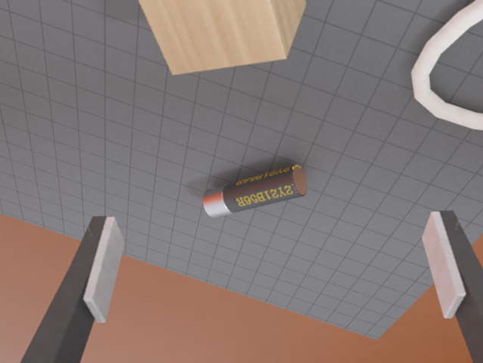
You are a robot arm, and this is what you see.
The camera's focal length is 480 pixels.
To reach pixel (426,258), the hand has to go right.
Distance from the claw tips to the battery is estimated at 7.4 cm.
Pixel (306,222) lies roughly 10.2 cm from the fingertips.
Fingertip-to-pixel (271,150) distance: 7.6 cm.
